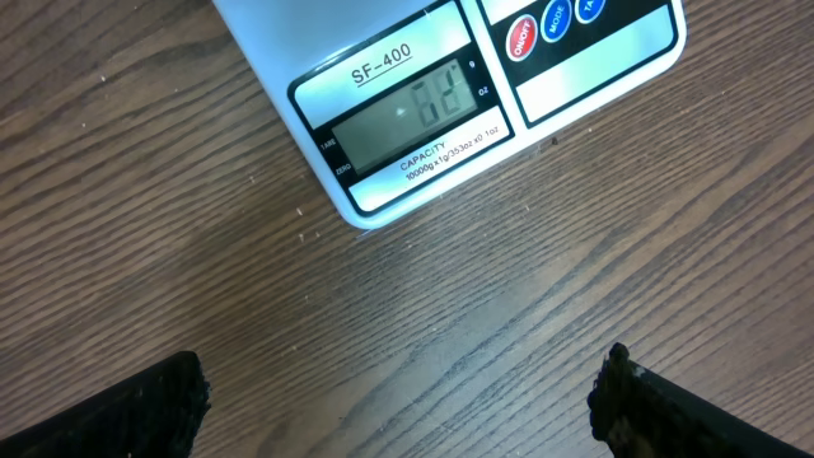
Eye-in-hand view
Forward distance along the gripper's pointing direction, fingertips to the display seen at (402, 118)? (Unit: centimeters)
About 8.2 cm along the axis.
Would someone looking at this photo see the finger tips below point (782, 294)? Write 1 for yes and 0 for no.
1.
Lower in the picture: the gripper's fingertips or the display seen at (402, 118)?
In the picture, the gripper's fingertips appear lower than the display seen at (402, 118).
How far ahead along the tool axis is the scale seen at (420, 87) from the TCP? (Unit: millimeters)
Estimated 85 mm.
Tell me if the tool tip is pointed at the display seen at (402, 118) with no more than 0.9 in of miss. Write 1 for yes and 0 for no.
0
